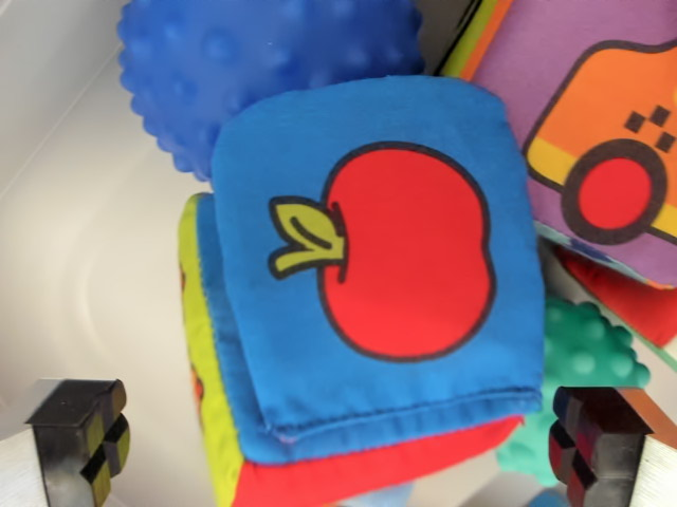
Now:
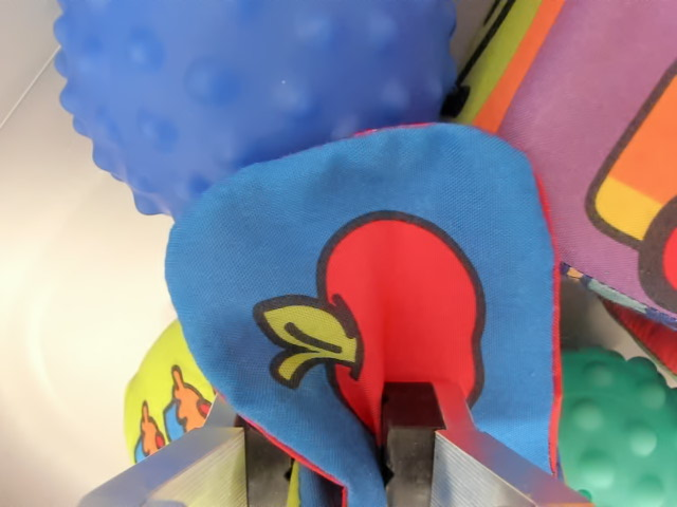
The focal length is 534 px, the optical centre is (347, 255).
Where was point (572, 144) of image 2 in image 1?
[510, 114]
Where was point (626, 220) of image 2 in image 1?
[551, 169]
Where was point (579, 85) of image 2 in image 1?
[514, 70]
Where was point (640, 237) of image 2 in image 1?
[561, 182]
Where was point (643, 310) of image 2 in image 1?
[569, 241]
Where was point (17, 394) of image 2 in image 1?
[67, 341]
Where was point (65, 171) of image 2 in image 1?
[115, 149]
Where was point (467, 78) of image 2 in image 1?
[441, 71]
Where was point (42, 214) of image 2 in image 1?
[96, 186]
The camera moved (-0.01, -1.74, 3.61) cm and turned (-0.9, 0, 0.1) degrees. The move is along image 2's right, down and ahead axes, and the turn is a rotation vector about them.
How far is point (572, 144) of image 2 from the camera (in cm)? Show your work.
In image 1: (510, 114)
Lens distortion: small
Without the rotation = (510, 114) rotated by (0.9, 0, -0.1) degrees = (510, 105)
Disparity in x = 510 - 572 = -62 px
Pixels from centre = 510 - 347 = 163 px
Depth = (focal length * move right - pixels from centre * move ahead) / disparity = (534 * (-0.01) - 163 * 3.61) / (-62) = (-5.34 - 588.43) / (-62) = -593.77 / (-62) = 9.6 cm
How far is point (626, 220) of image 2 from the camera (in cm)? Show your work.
In image 1: (551, 169)
Lens distortion: small
Without the rotation = (551, 169) rotated by (0.9, 0, -0.1) degrees = (551, 160)
Disparity in x = 551 - 626 = -75 px
Pixels from centre = 551 - 347 = 204 px
Depth = (focal length * move right - pixels from centre * move ahead) / disparity = (534 * (-0.01) - 204 * 3.61) / (-75) = (-5.34 - 736.44) / (-75) = -741.78 / (-75) = 9.9 cm
